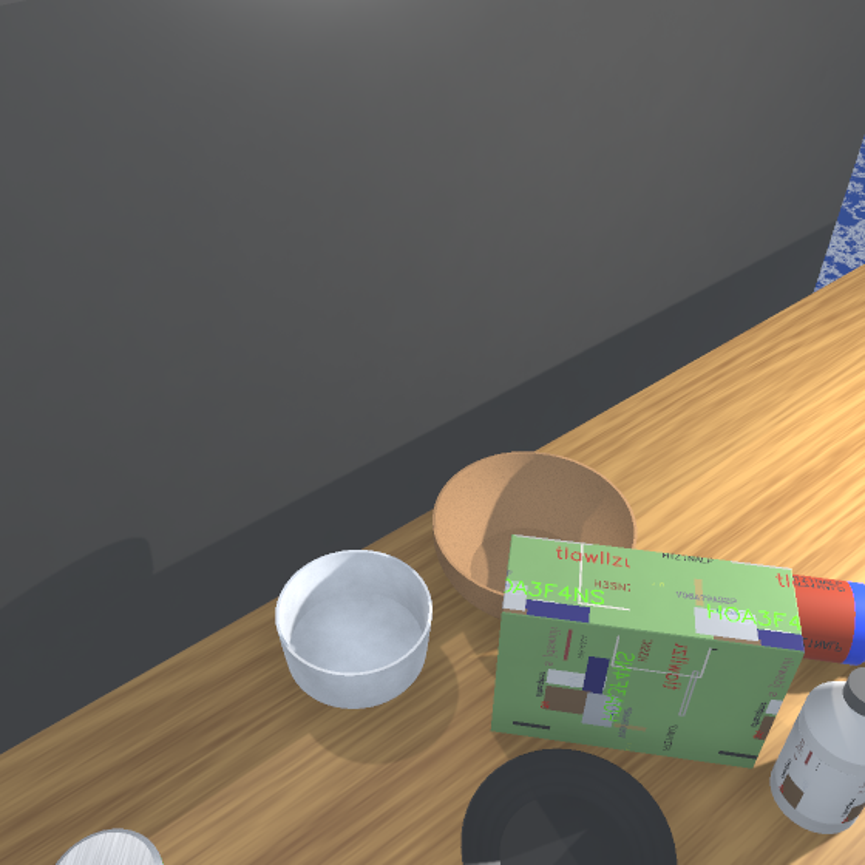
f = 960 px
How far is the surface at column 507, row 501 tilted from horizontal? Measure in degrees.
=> 53
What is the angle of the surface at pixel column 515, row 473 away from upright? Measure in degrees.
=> 12
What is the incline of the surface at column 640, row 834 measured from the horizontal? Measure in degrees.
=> 31
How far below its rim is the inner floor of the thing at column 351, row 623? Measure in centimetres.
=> 4.9
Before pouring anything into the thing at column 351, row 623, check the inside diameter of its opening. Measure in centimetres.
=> 12.1
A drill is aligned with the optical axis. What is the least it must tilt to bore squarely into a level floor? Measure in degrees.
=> 48
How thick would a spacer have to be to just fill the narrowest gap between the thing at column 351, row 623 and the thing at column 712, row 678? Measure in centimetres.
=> 5.7
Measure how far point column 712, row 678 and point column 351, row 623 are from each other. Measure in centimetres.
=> 30.7
